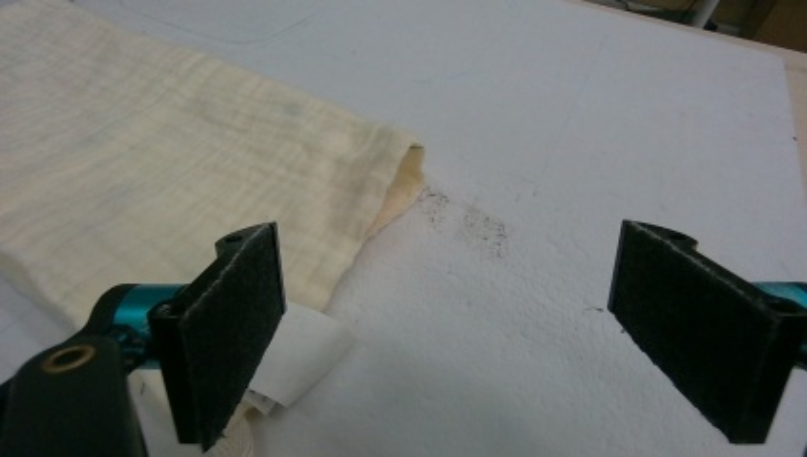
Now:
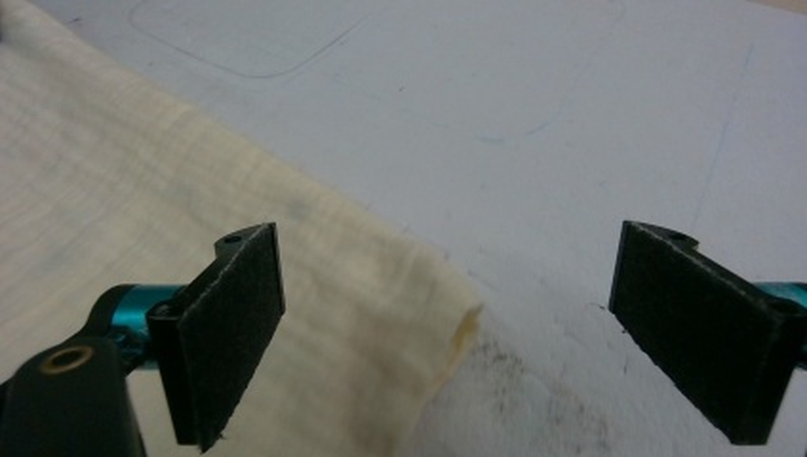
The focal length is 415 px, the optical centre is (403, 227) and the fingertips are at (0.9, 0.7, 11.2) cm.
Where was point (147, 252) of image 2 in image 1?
[166, 138]
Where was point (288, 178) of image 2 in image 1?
[284, 89]
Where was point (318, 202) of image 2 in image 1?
[307, 103]
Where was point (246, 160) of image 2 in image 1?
[251, 82]
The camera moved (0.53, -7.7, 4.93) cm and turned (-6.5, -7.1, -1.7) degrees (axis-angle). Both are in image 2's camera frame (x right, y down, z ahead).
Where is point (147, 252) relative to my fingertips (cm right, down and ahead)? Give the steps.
In image 1: (166, 138)
Lens distortion: small
Without the rotation = (166, 138) rotated by (6.5, 7.1, 1.7) degrees = (227, 88)
Disparity in y = 88 - 252 = -164 px
Pixels from centre = 88 - 227 = -139 px
Depth = (focal length * move down - pixels from centre * move ahead) / disparity = (415 * (-7.7) - (-139) * 4.93) / (-164) = (-3195.5 - (-685.27)) / (-164) = -2510.23 / (-164) = 15.3 cm
Right of the camera = (x - centre x) * depth / focal length = (147 - 403) * 15.3 / 415 = -9.4 cm
Down from the camera = (y - centre y) * depth / focal length = (252 - 227) * 15.3 / 415 = 0.9 cm
Offset = (right, down, depth) - fingertips = (-9.4, 0.9, 15.3) - (0.9, 0.7, 11.2) = (-10.3, 0.2, 4.1) cm
If I closed now, would that point be between the fingertips? no
